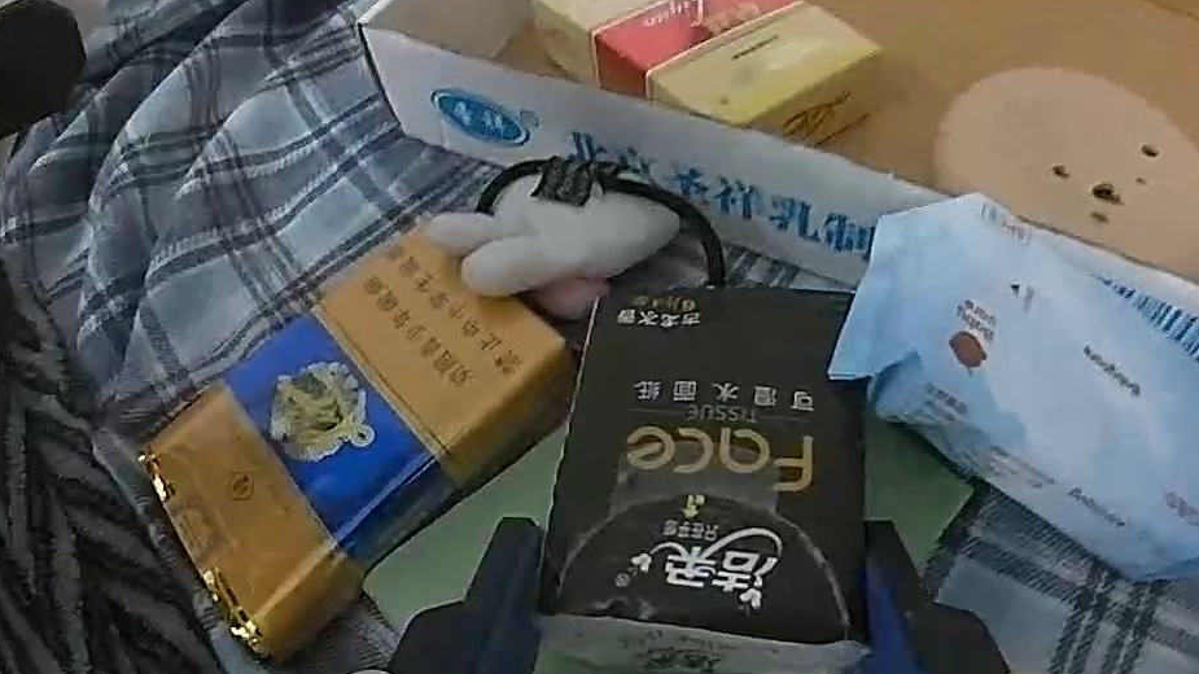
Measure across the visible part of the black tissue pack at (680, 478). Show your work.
True size ≈ 4.5 cm
Edges: (558, 474), (864, 484)
Size in pixels = √((864 − 558)² + (484 − 474)²) = 306 px
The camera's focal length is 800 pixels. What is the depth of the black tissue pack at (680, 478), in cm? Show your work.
Distance from the camera = focal length × true size / size in pixels = 800 × 4.5 / 306 = 11.8 cm
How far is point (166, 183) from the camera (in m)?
0.204
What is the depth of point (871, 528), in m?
0.113
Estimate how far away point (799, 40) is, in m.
0.195
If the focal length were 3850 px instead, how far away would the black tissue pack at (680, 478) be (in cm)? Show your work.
Distance from the camera = focal length × true size / size in pixels = 3850 × 4.5 / 306 = 56.6 cm
